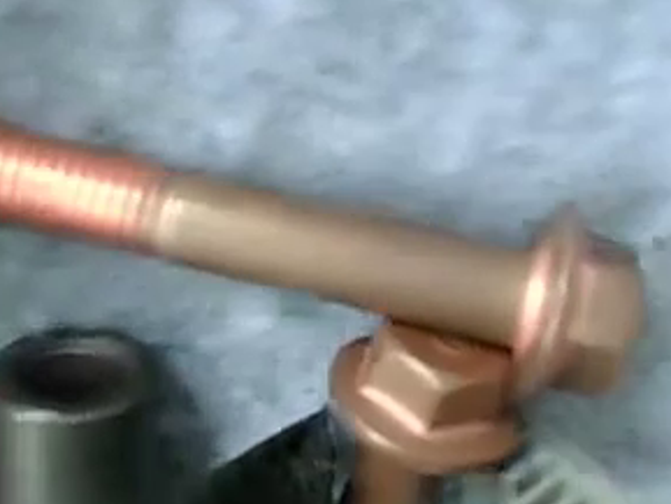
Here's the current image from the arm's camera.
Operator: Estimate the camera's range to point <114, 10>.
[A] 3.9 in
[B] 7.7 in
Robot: A
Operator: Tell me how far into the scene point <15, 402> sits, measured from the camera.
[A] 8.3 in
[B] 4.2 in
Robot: B
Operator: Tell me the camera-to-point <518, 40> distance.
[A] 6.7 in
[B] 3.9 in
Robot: B
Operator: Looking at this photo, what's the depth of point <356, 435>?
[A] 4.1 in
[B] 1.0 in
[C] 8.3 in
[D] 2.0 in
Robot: A
